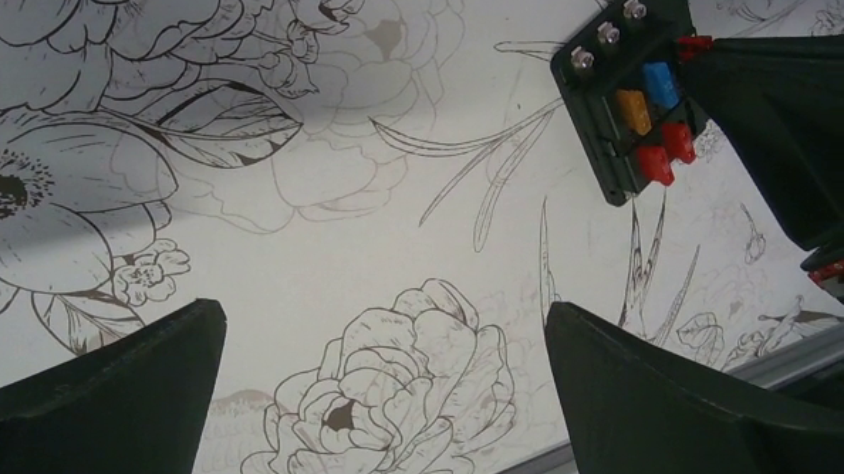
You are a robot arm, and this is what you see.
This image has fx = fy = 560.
> In this wrist-cam shot, is the small red fuse at [652, 156] right of the fingers? True or false?
True
> What's the sideways correction so the jaws line up with the yellow fuse at [634, 108]?
9.9 cm to the right
> Camera distance of the yellow fuse at [634, 108]?
21.0 cm
> Question for the scene: gripper goes 20 cm ahead in its facing direction — is the small red fuse at [652, 156] still beyond it? True or false?
False
